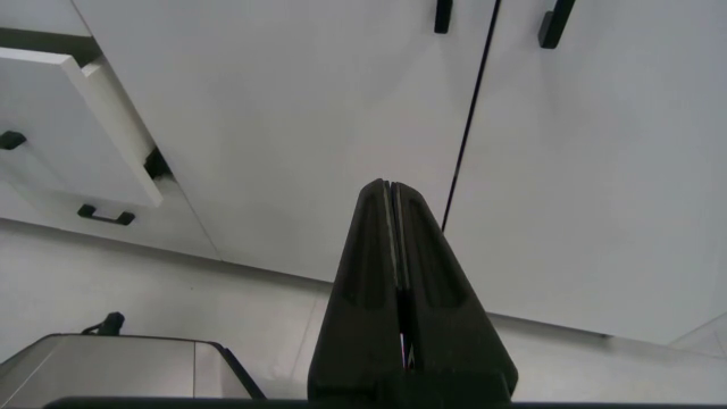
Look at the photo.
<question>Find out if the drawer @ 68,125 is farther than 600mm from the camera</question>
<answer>nope</answer>
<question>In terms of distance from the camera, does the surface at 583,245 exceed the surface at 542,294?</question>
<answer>nope</answer>
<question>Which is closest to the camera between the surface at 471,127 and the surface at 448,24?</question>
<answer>the surface at 448,24</answer>
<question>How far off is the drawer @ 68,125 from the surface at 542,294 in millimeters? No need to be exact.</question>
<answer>about 749mm</answer>
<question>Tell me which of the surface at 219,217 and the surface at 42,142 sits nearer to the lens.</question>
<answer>the surface at 42,142</answer>
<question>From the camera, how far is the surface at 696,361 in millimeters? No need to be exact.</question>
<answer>about 704mm</answer>
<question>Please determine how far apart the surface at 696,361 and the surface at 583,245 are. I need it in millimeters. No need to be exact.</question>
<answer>about 426mm</answer>
